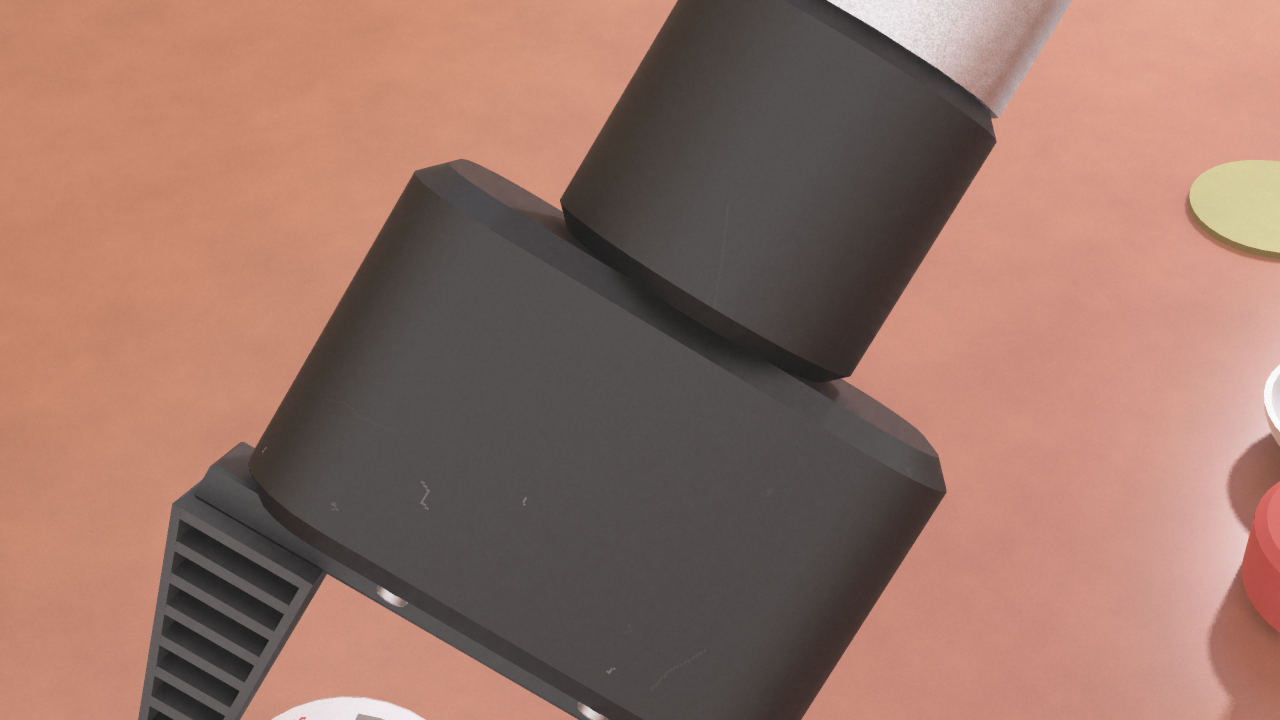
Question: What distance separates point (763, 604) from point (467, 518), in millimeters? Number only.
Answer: 44

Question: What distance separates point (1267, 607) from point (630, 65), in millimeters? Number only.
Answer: 516

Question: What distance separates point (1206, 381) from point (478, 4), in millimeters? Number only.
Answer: 526

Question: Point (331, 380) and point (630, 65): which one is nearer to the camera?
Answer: point (331, 380)

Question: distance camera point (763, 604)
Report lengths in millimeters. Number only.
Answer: 254

